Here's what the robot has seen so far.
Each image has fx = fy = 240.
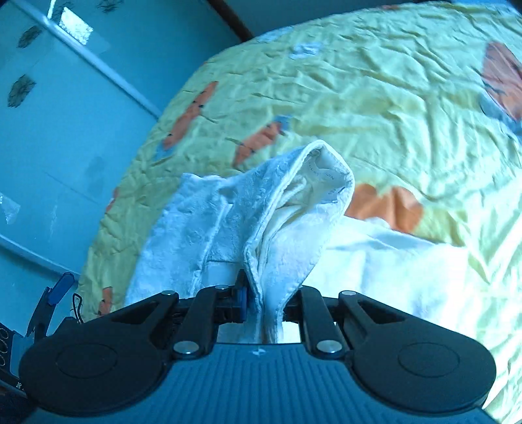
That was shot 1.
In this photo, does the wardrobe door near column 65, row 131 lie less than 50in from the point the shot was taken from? Yes
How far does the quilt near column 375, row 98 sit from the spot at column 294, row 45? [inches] Roughly 11.2in
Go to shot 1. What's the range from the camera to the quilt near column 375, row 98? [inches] Roughly 9.3in
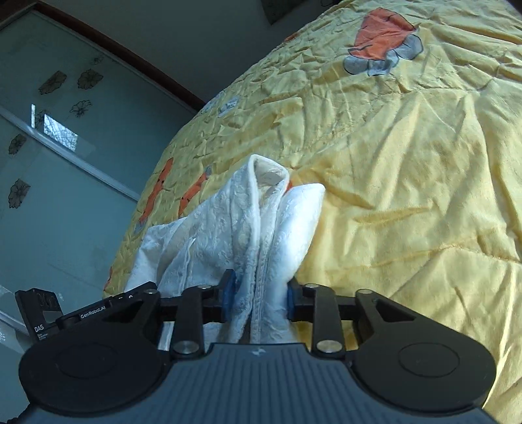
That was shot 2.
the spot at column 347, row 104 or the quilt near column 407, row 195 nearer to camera The quilt near column 407, row 195
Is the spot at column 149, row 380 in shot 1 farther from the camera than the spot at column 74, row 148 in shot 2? No
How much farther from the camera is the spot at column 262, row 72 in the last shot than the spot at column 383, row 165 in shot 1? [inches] 9.2in
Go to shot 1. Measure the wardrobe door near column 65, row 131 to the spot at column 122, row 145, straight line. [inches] Roughly 10.1in
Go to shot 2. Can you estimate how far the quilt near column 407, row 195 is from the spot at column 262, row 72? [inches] Roughly 17.2in
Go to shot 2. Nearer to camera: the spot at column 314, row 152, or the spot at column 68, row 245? The spot at column 314, row 152
